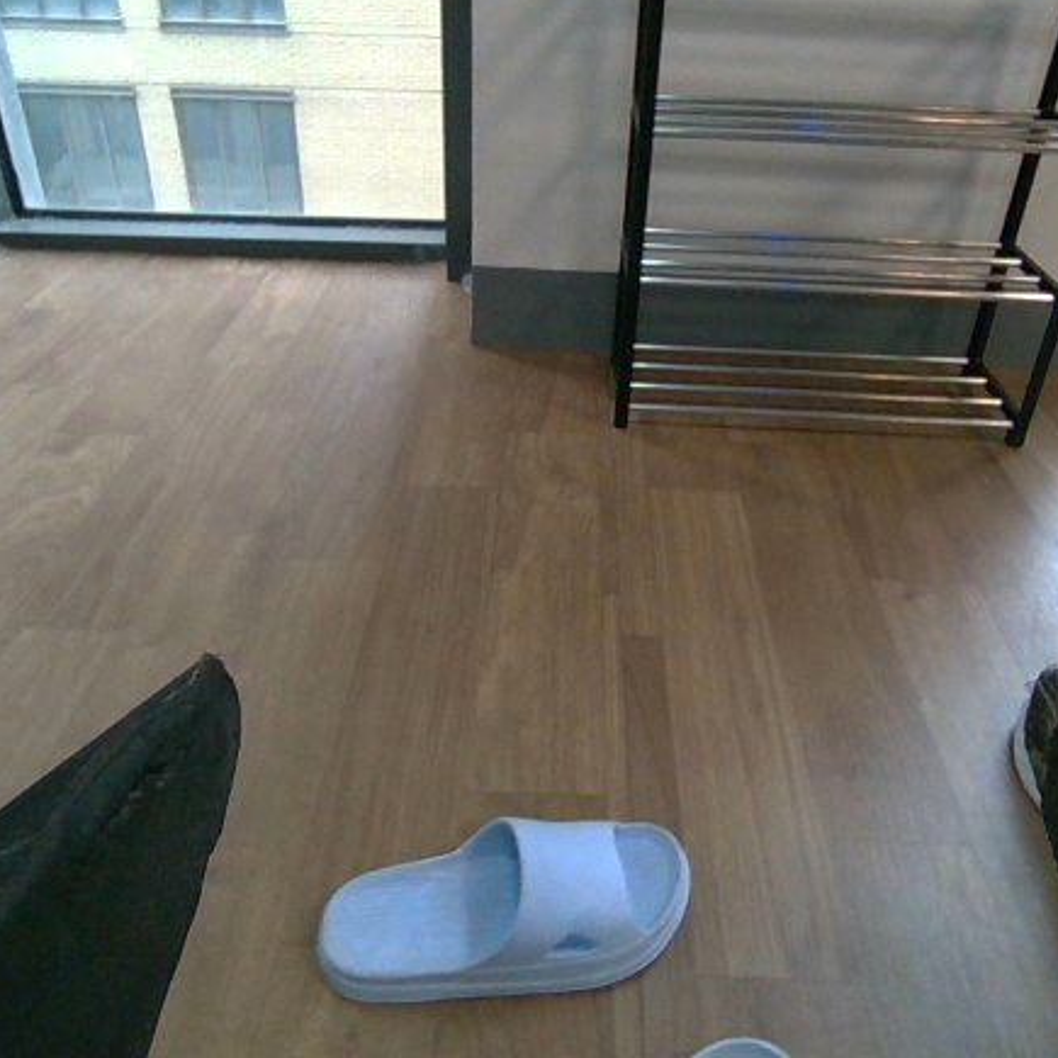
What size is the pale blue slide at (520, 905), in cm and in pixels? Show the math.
Actual size: about 22.9 cm
Edges: (324, 919), (685, 895)
Size in pixels = sqrt((685 - 324)^2 + (919 - 895)^2) = 362 px
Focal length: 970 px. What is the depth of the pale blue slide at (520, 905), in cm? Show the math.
Distance from the camera = focal length * actual size / size in pixels = 970 * 22.9 / 362 = 61.4 cm
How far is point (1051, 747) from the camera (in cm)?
9.5
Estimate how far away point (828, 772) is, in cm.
72.5
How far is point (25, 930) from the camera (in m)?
0.07
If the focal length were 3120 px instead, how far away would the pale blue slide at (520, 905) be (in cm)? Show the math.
Distance from the camera = focal length * actual size / size in pixels = 3120 * 22.9 / 362 = 197.4 cm
